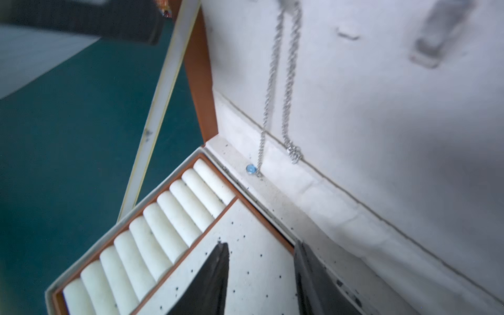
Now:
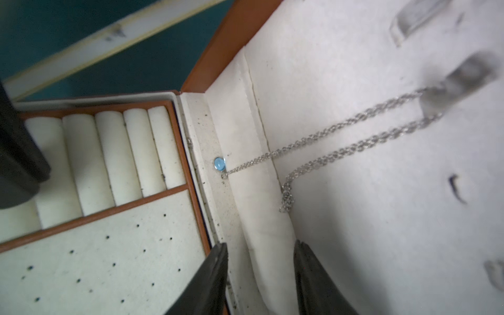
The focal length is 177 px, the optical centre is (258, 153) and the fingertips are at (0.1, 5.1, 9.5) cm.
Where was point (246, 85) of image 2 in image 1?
[226, 104]
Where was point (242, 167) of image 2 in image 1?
[261, 157]
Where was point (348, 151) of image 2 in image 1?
[289, 82]
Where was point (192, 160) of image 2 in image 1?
[232, 178]
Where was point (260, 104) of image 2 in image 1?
[240, 108]
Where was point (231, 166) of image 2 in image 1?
[256, 163]
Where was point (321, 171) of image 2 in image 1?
[292, 110]
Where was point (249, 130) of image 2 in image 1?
[246, 128]
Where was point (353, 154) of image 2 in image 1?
[293, 81]
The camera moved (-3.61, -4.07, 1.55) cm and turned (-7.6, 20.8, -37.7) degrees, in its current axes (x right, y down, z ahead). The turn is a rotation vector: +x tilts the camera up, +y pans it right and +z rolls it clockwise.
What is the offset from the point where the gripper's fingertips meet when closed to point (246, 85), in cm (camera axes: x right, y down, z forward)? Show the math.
Same point in image 1: (226, 104)
Lens distortion: small
Corrected for the turn = (226, 104) rotated by (7.6, -20.8, 37.7) degrees = (207, 39)
Disparity in y = 39 - 85 = -46 px
Pixels from centre = 39 - 153 = -114 px
Depth = (focal length * move down - pixels from centre * move ahead) / disparity = (177 * (-4.07) - (-114) * 1.55) / (-46) = (-720.39 - (-176.7)) / (-46) = -543.69 / (-46) = 11.8 cm
Right of the camera: about -0.8 cm
Down from the camera: about -4.2 cm
From the fingertips = (right, down, depth) - fingertips = (-0.8, -4.2, 11.8) - (0.1, 5.1, 9.5) = (-0.9, -9.3, 2.3) cm
Is that point where the fingertips would close? no
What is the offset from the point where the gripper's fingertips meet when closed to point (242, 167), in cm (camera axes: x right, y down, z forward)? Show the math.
Same point in image 1: (261, 157)
Lens distortion: small
Corrected for the turn = (261, 157) rotated by (7.6, -20.8, 37.7) degrees = (203, 114)
Disparity in y = 114 - 167 = -53 px
Pixels from centre = 114 - 153 = -39 px
Depth = (focal length * move down - pixels from centre * move ahead) / disparity = (177 * (-4.07) - (-39) * 1.55) / (-53) = (-720.39 - (-60.45)) / (-53) = -659.94 / (-53) = 12.5 cm
Right of the camera = (x - centre x) * depth / focal length = (242 - 258) * 12.5 / 177 = -1.1 cm
Down from the camera = (y - centre y) * depth / focal length = (167 - 153) * 12.5 / 177 = 1.0 cm
From the fingertips = (right, down, depth) - fingertips = (-1.1, 1.0, 12.5) - (0.1, 5.1, 9.5) = (-1.2, -4.1, 3.0) cm
Is that point where the fingertips would close? no
